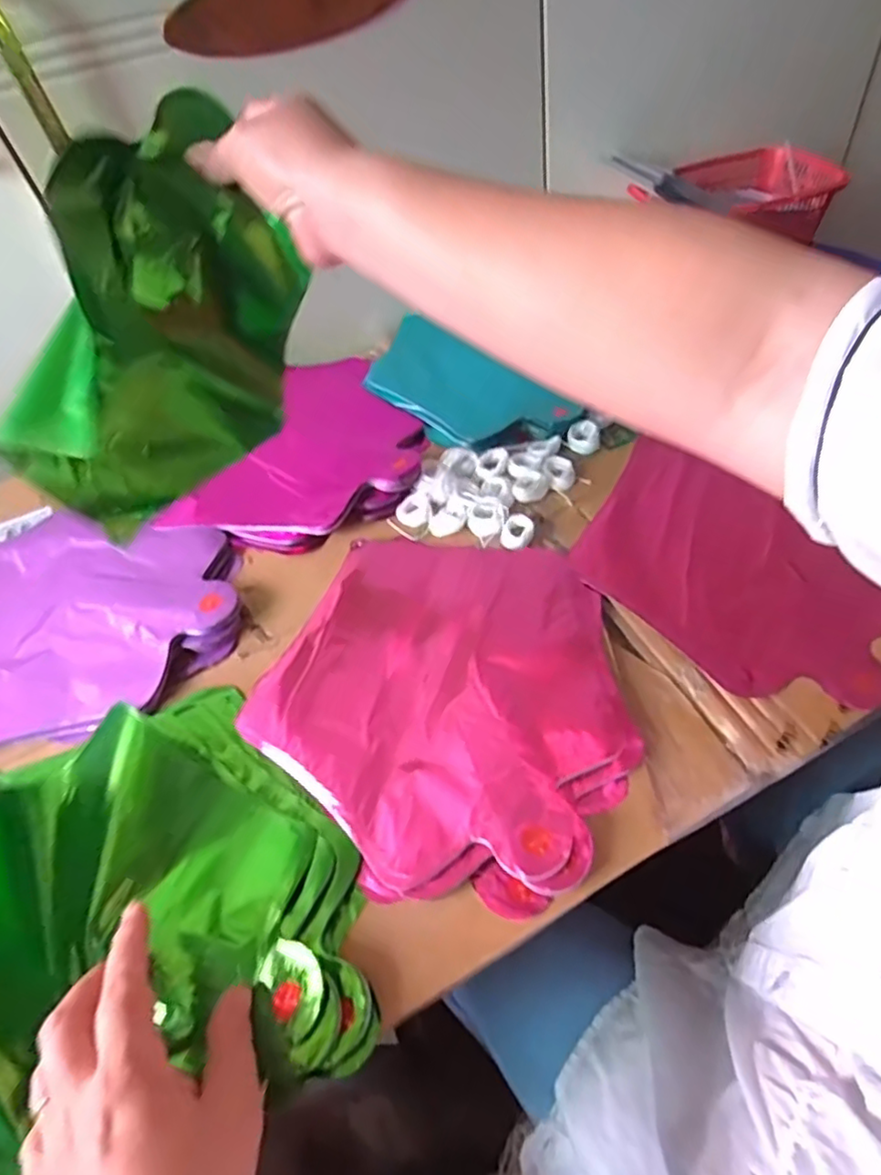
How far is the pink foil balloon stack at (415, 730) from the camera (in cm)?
40.9
